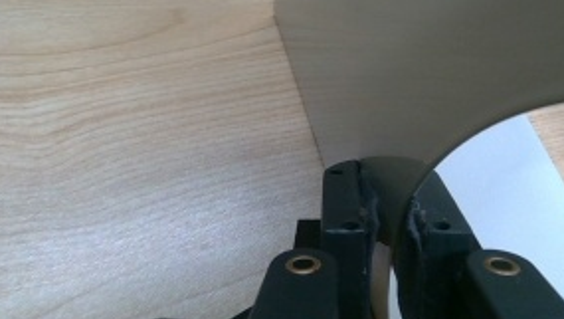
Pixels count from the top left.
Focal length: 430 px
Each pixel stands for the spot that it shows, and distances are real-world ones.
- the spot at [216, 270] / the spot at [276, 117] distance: 56 millimetres
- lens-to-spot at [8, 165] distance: 133 millimetres
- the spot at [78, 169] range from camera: 135 millimetres
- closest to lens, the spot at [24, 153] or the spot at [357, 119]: the spot at [357, 119]
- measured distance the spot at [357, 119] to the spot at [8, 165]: 102 millimetres
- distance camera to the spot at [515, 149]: 145 millimetres
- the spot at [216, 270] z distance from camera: 122 millimetres
